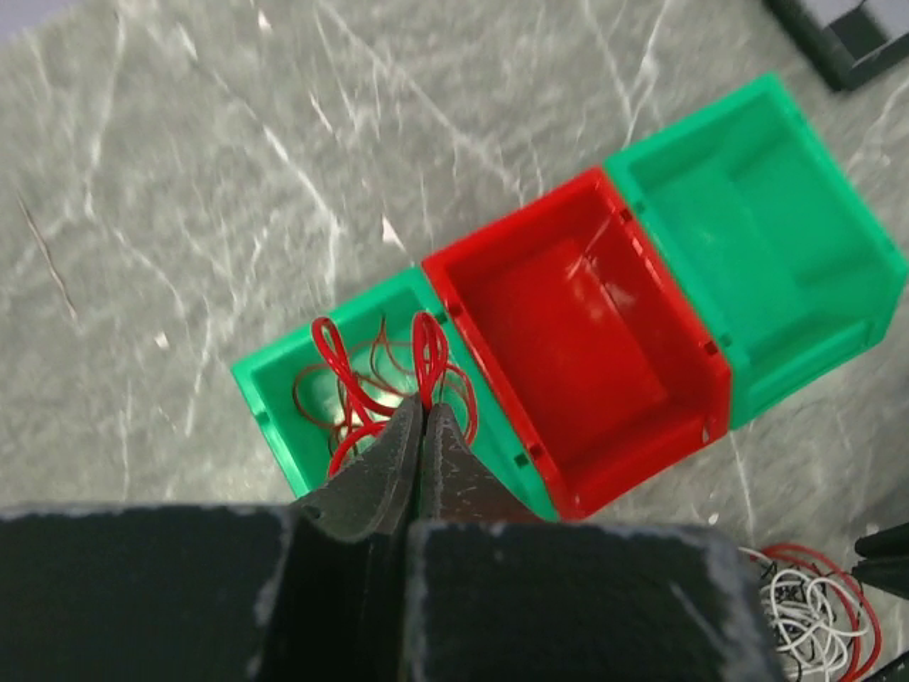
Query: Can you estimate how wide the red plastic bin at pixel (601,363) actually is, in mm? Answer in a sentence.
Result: The red plastic bin at pixel (601,363) is approximately 118 mm in width.
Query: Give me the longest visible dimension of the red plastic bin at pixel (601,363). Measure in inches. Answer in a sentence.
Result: The physical length of the red plastic bin at pixel (601,363) comes to roughly 6.9 in.
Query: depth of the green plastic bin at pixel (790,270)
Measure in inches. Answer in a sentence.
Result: Along the camera's viewing axis, the green plastic bin at pixel (790,270) is 15.0 in out.
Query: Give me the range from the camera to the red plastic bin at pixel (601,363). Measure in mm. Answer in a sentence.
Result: The red plastic bin at pixel (601,363) lies at roughly 381 mm from the camera.
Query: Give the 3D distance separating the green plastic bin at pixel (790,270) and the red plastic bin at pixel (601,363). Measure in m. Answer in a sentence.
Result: The red plastic bin at pixel (601,363) lies at a distance from the green plastic bin at pixel (790,270) of about 0.146 m.
